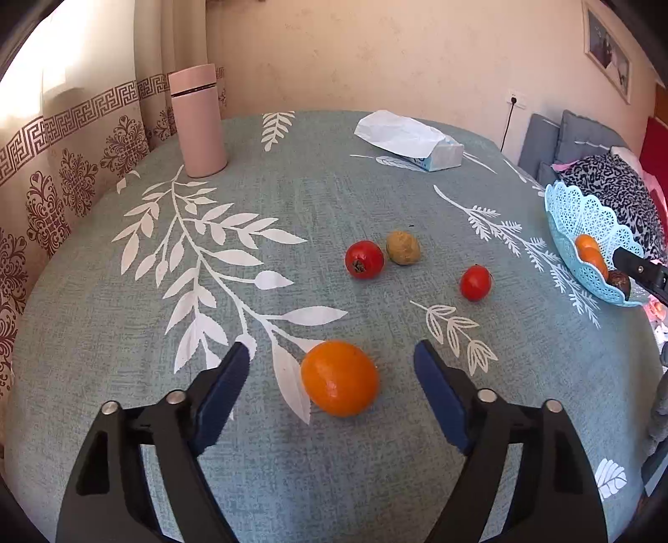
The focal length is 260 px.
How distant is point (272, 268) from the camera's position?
197 millimetres

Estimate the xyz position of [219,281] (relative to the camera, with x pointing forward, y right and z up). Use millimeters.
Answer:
(187, -86, -5)

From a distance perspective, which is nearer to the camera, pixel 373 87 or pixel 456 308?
pixel 456 308

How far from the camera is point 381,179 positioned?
0.30 m

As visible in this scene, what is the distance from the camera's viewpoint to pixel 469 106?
999 mm

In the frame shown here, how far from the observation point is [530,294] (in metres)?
0.19

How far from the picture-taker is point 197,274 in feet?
0.62

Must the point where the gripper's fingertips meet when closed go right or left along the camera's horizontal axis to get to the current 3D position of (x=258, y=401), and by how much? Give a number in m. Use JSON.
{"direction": "left", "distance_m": 0.040}

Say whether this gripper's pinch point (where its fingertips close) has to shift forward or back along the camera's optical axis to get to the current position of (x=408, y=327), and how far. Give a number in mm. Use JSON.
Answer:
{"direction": "forward", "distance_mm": 36}

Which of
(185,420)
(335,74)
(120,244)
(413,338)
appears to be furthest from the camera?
(335,74)

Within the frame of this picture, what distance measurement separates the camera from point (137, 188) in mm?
280

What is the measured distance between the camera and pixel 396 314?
0.571 ft

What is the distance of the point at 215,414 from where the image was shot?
0.07m

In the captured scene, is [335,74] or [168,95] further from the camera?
[335,74]

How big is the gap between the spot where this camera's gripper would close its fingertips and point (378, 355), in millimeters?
40

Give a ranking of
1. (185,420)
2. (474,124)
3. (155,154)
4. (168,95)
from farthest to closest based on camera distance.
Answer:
(474,124) > (168,95) > (155,154) > (185,420)

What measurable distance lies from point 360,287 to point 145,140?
555 millimetres

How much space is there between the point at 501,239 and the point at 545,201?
8.9 cm

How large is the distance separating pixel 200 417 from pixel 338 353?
74mm

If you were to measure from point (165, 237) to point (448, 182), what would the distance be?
0.35 metres

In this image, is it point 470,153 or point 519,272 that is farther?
point 470,153

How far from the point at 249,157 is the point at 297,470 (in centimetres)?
38.4

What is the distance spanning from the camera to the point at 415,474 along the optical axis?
0.10m

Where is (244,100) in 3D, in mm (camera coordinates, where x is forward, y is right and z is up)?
(906, -387, 783)

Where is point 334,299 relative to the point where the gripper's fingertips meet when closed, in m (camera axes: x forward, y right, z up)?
(0.051, 0.003, 0.018)

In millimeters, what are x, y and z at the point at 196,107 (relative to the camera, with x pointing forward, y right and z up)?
(241, -170, 213)

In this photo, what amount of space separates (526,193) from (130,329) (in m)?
0.56
